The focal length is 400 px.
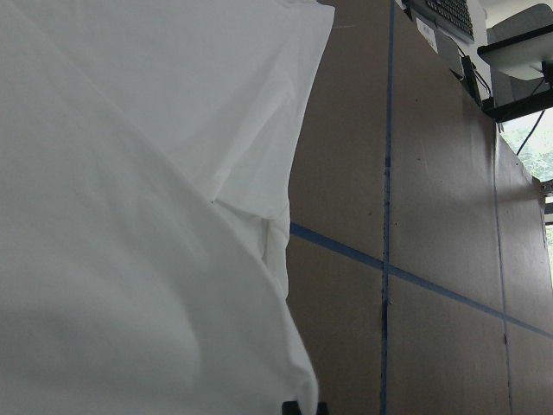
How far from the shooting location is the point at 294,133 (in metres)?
0.349

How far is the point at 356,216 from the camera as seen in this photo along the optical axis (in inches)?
16.57

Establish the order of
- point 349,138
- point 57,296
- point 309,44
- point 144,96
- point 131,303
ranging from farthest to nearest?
point 349,138, point 309,44, point 144,96, point 131,303, point 57,296

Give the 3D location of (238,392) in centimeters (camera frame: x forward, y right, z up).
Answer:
(22.1, -2.1, -10.1)

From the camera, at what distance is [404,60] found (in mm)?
581

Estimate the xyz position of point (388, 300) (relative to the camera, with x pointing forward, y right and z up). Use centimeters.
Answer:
(43.9, 12.2, -9.9)

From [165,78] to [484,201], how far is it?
65.1 centimetres

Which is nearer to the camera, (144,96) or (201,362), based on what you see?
(201,362)

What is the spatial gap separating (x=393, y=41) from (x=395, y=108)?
107 mm

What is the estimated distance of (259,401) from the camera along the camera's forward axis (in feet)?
0.695

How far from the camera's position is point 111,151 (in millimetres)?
235

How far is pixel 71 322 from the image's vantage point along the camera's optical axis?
0.676 ft

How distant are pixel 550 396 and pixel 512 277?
295 millimetres

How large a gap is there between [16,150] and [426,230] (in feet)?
1.553

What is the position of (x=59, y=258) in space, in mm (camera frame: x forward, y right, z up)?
(207, -112, -25)

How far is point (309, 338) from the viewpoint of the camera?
33.8 cm

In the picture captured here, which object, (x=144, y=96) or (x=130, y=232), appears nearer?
(x=130, y=232)

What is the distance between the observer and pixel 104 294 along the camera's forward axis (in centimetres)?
22.0

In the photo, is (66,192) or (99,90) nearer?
(66,192)

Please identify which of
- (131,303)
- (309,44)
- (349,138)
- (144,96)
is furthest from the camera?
(349,138)

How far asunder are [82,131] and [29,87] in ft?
0.108

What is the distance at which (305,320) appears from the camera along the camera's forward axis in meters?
0.338

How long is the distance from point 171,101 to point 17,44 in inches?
3.58
